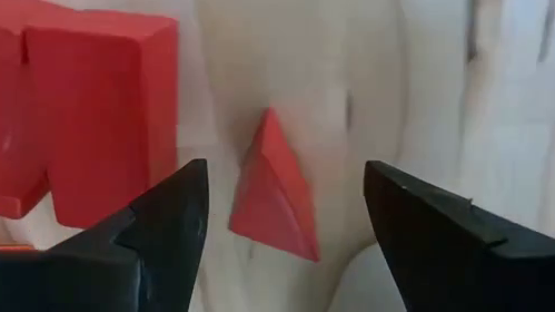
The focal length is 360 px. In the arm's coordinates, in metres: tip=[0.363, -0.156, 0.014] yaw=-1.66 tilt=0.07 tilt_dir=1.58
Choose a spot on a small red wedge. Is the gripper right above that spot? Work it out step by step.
Small red wedge: pixel (274, 188)
Spot straight below the gripper: (291, 165)
Gap right in the picture: about -0.006 m
Gap up in the picture: about -0.004 m
Picture right, in the arm's axes = (cos(yaw), sin(yaw)) = (cos(-1.66), sin(-1.66)) = (-0.089, -0.996)
Picture up, in the arm's axes = (-sin(yaw), cos(yaw)) = (0.996, -0.089)
Move = gap right * picture right + gap up * picture up = -0.006 * (-0.089, -0.996) + (-0.004) * (0.996, -0.089) = (-0.003, 0.006) m
Goal = tip + move = (0.363, -0.156) + (-0.003, 0.006) = (0.360, -0.150) m
Length of the move = sqrt((-0.003)^2 + 0.006^2) = 0.007 m
Lined up (within 0.02 m)? 0.007 < 0.02, so yes
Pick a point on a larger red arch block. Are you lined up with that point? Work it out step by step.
Larger red arch block: pixel (51, 106)
Spot straight below the gripper: (291, 165)
Gap right in the picture: about -0.063 m
Gap up in the picture: about 0.024 m
Picture right, in the arm's axes = (cos(yaw), sin(yaw)) = (cos(-1.66), sin(-1.66)) = (-0.089, -0.996)
Picture up, in the arm's axes = (-sin(yaw), cos(yaw)) = (0.996, -0.089)
Move = gap right * picture right + gap up * picture up = -0.063 * (-0.089, -0.996) + 0.024 * (0.996, -0.089) = (0.030, 0.061) m
Goal = tip + move = (0.363, -0.156) + (0.030, 0.061) = (0.393, -0.095) m
Length of the move = sqrt(0.030^2 + 0.061^2) = 0.068 m
Lined up (within 0.02 m)? 0.068 >= 0.02, so no
